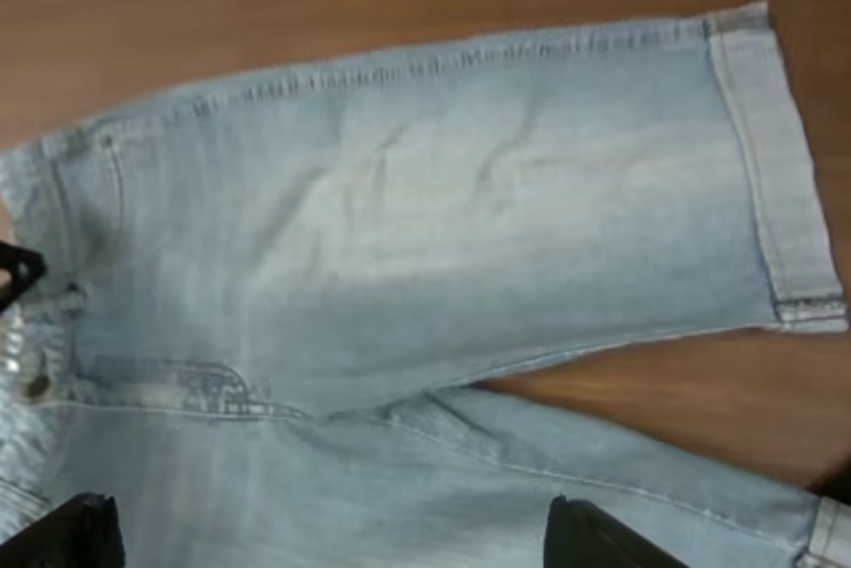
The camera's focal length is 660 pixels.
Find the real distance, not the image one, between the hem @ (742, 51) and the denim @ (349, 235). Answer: Looks like 0.266 metres.
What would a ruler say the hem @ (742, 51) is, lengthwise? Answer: Roughly 0.201 metres at its longest.
